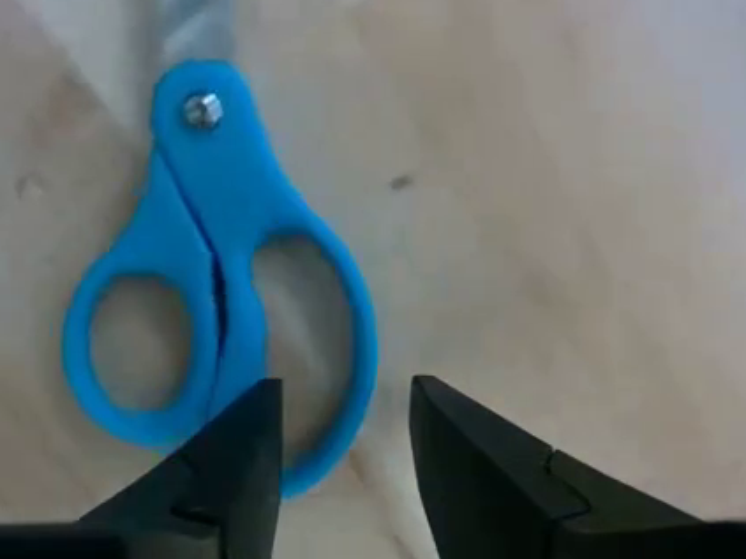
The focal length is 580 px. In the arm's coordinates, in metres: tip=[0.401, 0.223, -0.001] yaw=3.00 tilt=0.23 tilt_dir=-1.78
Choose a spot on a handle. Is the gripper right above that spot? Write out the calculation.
Handle: pixel (159, 247)
Spot straight below the gripper: (359, 405)
Offset right in the image: about -0.038 m
Offset up in the image: about 0.031 m
Image right, in the arm's axes = (cos(yaw), sin(yaw)) = (cos(3.00), sin(3.00)) = (-0.990, 0.141)
Image up, in the arm's axes = (-sin(yaw), cos(yaw)) = (-0.141, -0.990)
Move = offset right * image right + offset up * image up = -0.038 * (-0.990, 0.141) + 0.031 * (-0.141, -0.990) = (0.033, -0.036) m
New position = tip + move = (0.401, 0.223) + (0.033, -0.036) = (0.434, 0.187) m
Distance to move = sqrt(0.033^2 + (-0.036)^2) = 0.049 m
Lined up (within 0.02 m)? 0.049 >= 0.02, so no
